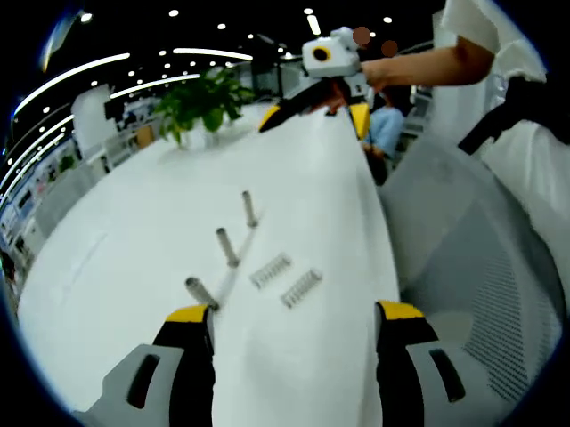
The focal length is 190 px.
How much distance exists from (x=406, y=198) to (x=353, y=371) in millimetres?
270

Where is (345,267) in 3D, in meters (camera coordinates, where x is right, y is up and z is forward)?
(0.066, -0.060, 0.219)

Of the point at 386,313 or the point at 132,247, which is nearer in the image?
the point at 386,313

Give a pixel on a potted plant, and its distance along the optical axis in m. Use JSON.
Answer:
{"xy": [200, 99], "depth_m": 0.483}

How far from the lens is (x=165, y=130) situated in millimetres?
583

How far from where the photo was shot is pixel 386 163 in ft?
3.045

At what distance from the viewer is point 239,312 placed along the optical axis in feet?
0.588

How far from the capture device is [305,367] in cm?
13.3

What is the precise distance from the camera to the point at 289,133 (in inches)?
26.16

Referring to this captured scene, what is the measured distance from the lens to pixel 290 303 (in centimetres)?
18.7

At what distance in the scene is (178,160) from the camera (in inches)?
21.57

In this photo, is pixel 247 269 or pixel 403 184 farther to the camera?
pixel 403 184

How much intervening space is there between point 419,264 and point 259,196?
29.0cm

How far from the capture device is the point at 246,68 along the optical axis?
3.932 m

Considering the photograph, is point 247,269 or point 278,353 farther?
point 247,269

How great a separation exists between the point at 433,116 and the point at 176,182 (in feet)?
8.585

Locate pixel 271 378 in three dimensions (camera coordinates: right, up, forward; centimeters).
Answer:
(-1.8, -14.5, 12.5)

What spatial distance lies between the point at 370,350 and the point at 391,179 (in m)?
0.298
